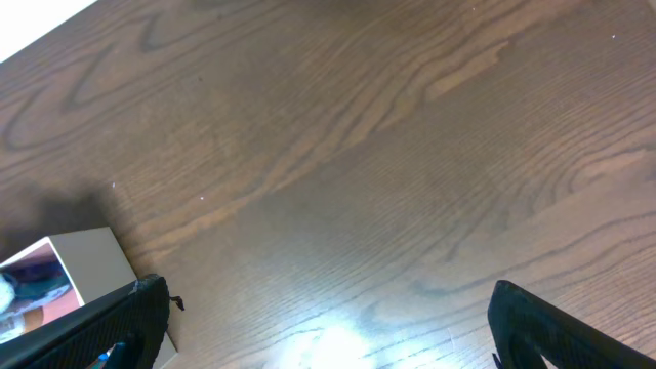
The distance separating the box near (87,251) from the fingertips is 40.1 cm.
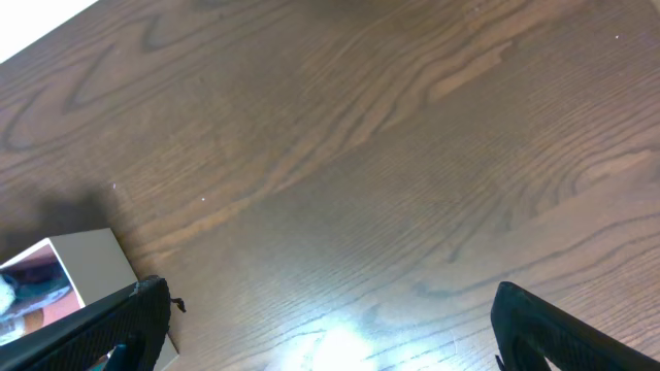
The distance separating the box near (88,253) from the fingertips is 40.1 cm.
